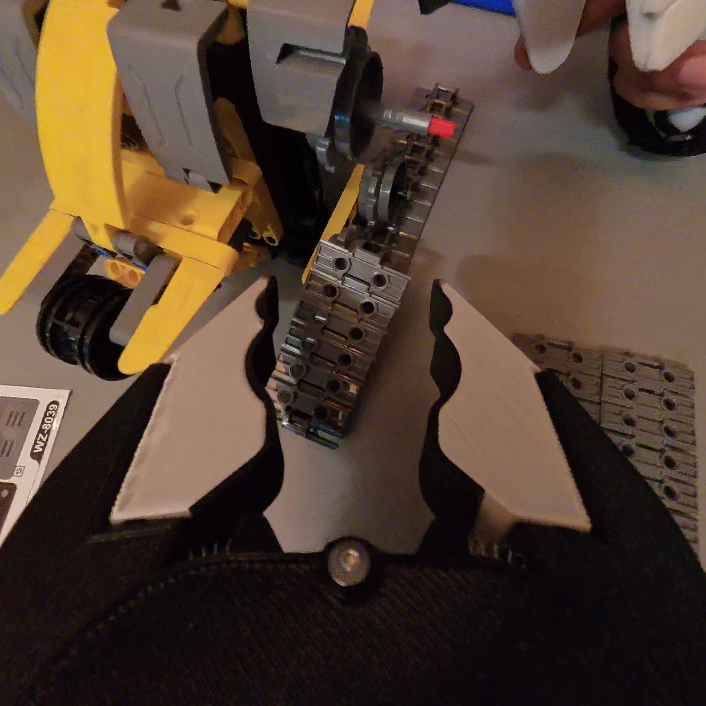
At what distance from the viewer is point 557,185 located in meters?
0.205

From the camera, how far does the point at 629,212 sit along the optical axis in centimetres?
19.8

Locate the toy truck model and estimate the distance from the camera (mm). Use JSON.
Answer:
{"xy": [158, 107], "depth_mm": 87}

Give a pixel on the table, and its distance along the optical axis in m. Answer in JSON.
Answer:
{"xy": [563, 223], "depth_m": 0.198}

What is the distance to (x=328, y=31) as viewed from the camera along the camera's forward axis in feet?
0.242

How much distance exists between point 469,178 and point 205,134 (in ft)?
0.542

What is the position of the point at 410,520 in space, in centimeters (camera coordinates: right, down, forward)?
(2.4, 6.8, 16.2)

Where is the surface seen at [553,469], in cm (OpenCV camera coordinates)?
(3.7, 2.1, 7.0)

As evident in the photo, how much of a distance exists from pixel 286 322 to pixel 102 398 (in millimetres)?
92

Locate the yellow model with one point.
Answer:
(139, 146)

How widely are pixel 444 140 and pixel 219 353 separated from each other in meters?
0.193

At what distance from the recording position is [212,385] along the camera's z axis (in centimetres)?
8.8

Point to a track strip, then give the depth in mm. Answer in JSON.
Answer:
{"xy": [344, 340], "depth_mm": 149}

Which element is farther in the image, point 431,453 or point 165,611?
point 431,453

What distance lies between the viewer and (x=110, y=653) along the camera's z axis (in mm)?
47

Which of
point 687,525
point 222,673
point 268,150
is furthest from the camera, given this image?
point 687,525

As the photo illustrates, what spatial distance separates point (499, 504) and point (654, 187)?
0.758 ft

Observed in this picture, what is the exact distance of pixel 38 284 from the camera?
7.76 inches

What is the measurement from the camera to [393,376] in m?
0.178

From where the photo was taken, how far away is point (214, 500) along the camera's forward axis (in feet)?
0.217

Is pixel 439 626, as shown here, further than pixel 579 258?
No
